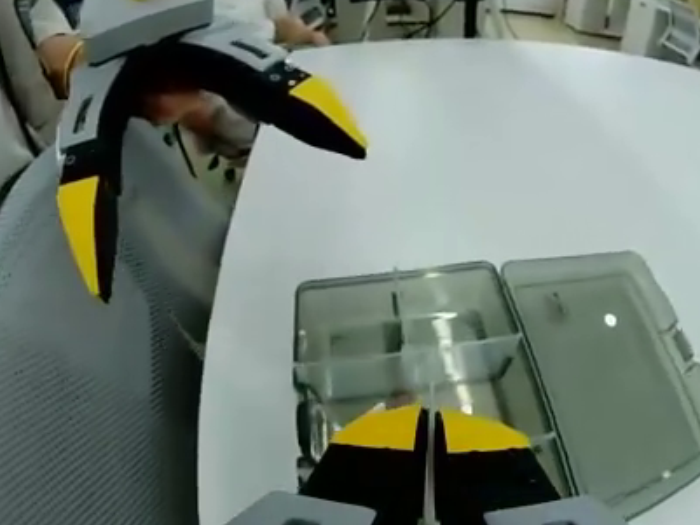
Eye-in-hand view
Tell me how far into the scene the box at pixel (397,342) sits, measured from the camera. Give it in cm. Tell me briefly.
In camera coordinates, the box at pixel (397,342) has a depth of 23.0 centimeters.

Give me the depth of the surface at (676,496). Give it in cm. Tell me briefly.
The camera sees the surface at (676,496) at a depth of 12.1 centimeters.

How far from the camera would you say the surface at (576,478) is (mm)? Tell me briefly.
Seen from the camera, the surface at (576,478) lies at a depth of 120 millimeters.

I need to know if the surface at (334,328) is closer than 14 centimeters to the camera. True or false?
false

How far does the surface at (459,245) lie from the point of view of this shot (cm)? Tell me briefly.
The estimated depth of the surface at (459,245) from the camera is 27.7 centimeters.

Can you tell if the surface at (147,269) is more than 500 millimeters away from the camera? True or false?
false

